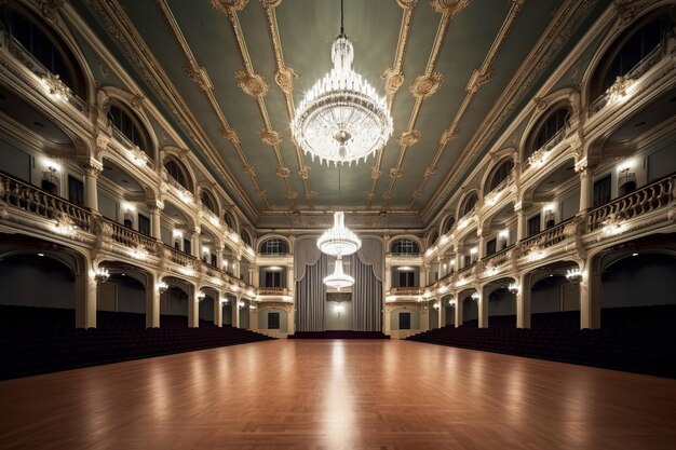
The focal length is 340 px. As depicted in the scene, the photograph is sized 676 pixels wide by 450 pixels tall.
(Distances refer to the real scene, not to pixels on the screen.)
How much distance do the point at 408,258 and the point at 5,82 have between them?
2103cm

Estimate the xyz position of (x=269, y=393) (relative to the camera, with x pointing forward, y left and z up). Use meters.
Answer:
(3.85, 0.78, -1.92)

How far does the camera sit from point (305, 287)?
77.3 ft

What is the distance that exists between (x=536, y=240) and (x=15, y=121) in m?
14.4

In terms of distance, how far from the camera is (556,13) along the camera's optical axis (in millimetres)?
7414

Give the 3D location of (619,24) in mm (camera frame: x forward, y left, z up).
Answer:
(6980, -5821, 4156)

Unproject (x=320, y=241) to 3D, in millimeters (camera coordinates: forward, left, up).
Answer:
(12008, 634, -577)

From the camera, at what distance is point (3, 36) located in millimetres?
6086

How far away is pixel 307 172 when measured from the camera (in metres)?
16.4

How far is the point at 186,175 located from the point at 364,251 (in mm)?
13306

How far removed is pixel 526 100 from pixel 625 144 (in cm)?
281

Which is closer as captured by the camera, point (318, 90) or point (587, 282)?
point (318, 90)

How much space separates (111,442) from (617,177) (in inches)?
479

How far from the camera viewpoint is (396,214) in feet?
75.6

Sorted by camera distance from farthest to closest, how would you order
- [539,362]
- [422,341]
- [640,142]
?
[422,341] > [640,142] > [539,362]

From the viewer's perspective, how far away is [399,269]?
23.8 meters

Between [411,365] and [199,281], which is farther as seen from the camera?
[199,281]

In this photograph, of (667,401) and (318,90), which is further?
(318,90)

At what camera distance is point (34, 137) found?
8.62 metres

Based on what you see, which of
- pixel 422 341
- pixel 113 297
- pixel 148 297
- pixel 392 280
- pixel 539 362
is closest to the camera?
pixel 539 362

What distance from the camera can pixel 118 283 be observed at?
13.2 meters

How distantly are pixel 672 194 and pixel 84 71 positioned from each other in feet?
41.5

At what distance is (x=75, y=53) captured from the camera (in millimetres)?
7691
